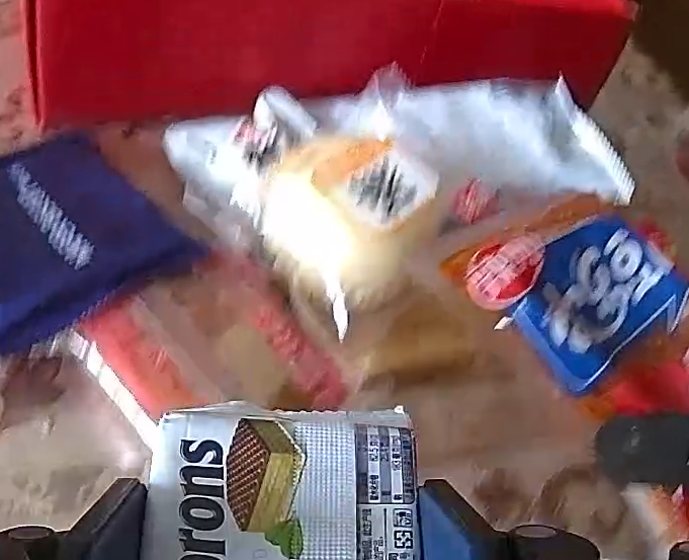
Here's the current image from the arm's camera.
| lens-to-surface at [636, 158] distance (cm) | 37.9 |
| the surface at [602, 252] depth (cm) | 19.9 |
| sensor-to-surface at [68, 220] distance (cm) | 23.3 |
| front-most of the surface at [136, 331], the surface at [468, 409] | surface at [136, 331] |
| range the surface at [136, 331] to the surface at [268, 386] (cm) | 4.2 |
